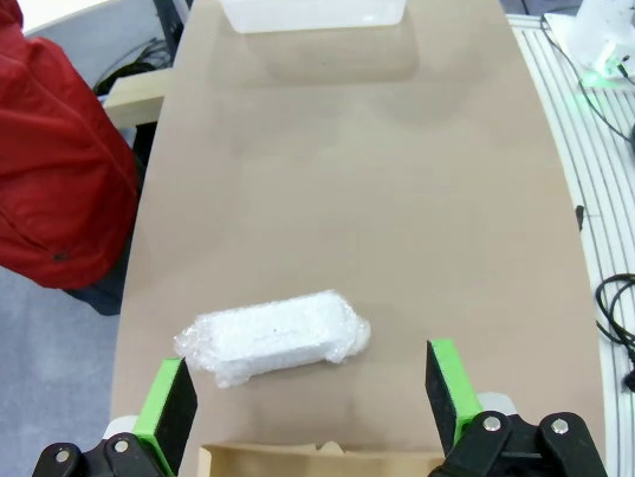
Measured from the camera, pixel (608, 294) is 58 centimeters away.
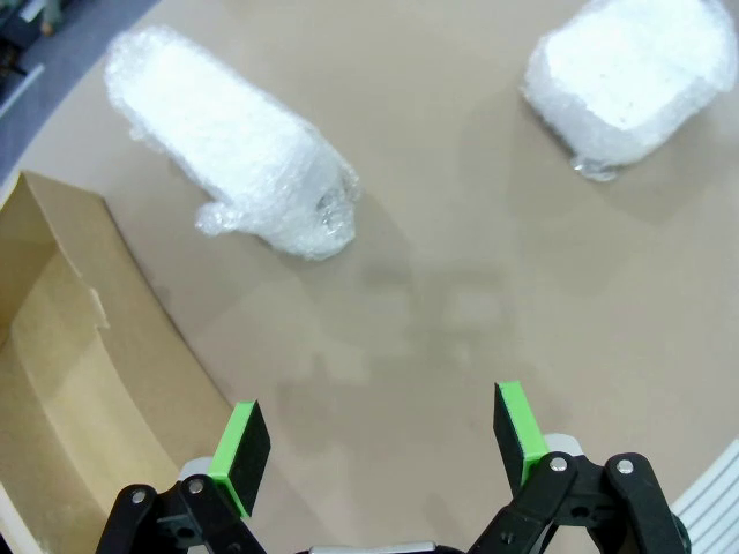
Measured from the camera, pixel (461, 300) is 24 centimeters away.
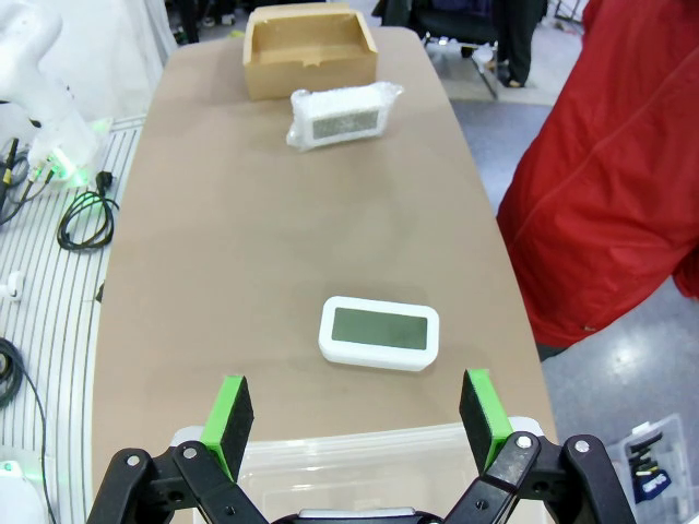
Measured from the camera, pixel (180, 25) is 229 centimeters away.
